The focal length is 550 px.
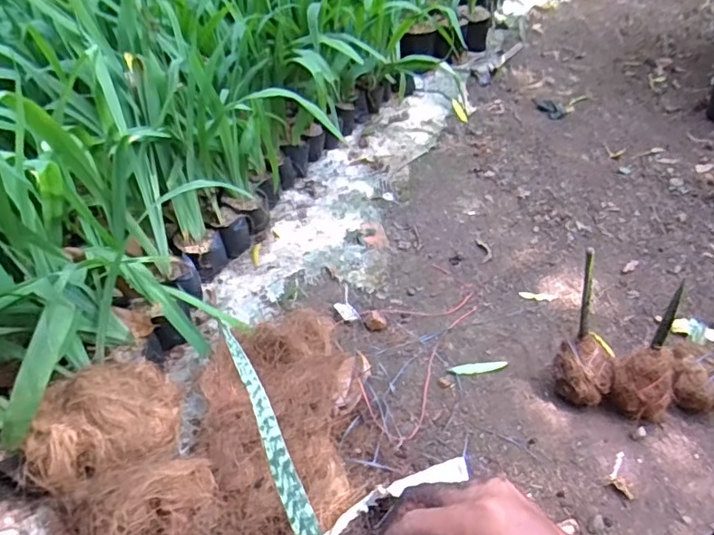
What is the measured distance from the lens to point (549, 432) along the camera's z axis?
83.7 cm

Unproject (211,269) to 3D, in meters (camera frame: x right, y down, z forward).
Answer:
(-0.263, 0.004, 1.030)

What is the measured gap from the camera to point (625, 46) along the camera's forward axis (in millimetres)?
1932

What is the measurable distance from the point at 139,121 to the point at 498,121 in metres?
1.017

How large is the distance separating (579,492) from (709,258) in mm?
662

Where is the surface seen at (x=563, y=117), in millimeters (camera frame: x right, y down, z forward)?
(608, -441, 1576)

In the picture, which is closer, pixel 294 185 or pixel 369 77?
pixel 294 185

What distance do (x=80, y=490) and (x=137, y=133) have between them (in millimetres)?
471

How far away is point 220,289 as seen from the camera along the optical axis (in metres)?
1.029

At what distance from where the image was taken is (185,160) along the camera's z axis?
96.1 cm

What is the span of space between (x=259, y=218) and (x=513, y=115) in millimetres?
875

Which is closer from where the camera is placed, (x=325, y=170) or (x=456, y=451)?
(x=456, y=451)

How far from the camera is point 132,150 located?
0.859 meters

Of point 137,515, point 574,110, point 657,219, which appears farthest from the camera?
point 574,110

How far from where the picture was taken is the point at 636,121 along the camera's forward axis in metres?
1.551

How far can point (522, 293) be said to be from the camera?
3.486ft

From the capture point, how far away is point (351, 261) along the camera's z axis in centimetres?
110.9

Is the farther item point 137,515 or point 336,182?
point 336,182

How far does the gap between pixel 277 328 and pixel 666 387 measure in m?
0.605

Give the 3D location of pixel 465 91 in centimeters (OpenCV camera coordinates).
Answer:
(33.7, -54.4, 167.9)

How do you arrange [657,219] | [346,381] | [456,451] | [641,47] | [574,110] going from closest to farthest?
[456,451] < [346,381] < [657,219] < [574,110] < [641,47]

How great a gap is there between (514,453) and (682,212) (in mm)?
786

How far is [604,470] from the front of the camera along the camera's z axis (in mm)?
797
